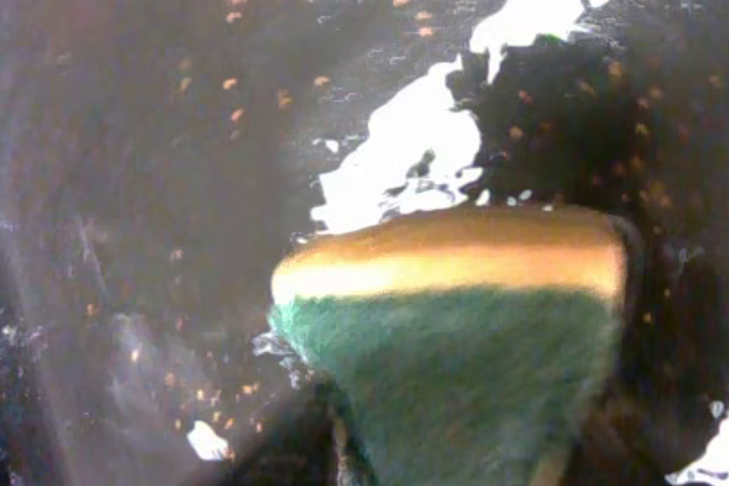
Project the fingertip-to-black tray seen at (147, 143) vector onto the approach axis: how long is it (mm)? A rough figure will do. That'd be 30 mm.
Measure the gap from the fingertips to the green-and-yellow sponge seen at (451, 342). Report lengths in mm. A rough figure will do. 25 mm.
sideways offset the black tray seen at (147, 143) vs gripper
Report lengths in mm. A rough figure will do. About 56 mm left.
